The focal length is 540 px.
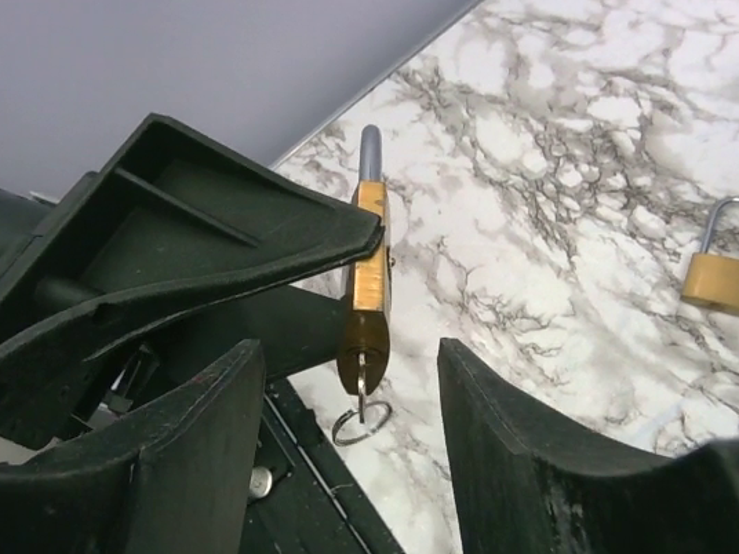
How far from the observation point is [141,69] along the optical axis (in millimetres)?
586

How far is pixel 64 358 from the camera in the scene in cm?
14.4

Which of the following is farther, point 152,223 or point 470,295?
point 470,295

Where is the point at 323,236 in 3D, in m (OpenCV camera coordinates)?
(-0.014, -0.012, 0.163)

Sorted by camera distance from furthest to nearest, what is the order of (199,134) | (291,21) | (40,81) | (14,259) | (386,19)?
(386,19) → (291,21) → (40,81) → (199,134) → (14,259)

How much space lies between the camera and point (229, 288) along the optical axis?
0.510 ft

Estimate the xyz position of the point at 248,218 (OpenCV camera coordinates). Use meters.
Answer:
(-0.037, -0.018, 0.167)

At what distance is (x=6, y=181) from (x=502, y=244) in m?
0.528

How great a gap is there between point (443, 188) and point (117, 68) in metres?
0.372

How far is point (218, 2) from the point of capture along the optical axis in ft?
1.930

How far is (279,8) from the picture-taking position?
2.077 feet

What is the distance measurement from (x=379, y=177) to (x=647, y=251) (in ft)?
1.328

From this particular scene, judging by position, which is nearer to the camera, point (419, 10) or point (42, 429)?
point (42, 429)

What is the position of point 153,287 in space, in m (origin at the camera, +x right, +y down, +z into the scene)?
(-0.059, 0.003, 0.148)

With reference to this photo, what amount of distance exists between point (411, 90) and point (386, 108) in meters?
0.040

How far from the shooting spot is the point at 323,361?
0.715 ft

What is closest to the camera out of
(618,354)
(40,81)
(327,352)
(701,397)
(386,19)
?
(327,352)

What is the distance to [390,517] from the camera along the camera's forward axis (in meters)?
0.464

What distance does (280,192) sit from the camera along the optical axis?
0.560 feet

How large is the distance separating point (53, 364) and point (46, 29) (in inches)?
19.82

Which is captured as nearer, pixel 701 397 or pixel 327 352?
pixel 327 352

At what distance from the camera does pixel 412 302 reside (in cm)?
55.4

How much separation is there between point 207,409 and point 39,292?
0.077 metres
